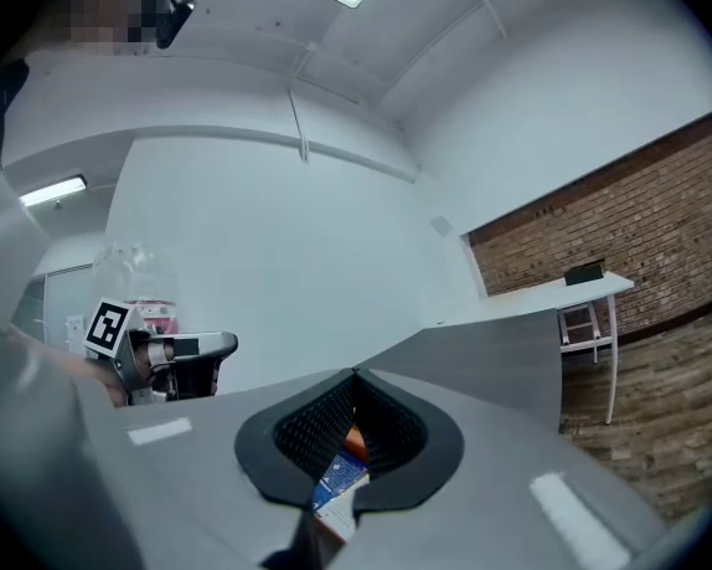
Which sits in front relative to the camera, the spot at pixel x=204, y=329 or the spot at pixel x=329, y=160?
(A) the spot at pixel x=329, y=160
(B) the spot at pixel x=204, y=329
B
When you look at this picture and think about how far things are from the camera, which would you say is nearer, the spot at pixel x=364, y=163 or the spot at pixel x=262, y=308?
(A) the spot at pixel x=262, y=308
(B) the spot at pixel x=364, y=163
A
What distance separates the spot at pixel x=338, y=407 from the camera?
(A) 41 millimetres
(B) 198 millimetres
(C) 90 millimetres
C
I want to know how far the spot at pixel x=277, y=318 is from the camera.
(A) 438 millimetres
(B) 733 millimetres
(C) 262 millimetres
B
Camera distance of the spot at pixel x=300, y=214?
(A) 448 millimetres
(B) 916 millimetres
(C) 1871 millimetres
B
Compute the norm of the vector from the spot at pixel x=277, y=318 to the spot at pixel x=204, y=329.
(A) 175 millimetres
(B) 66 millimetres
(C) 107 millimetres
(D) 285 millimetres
D
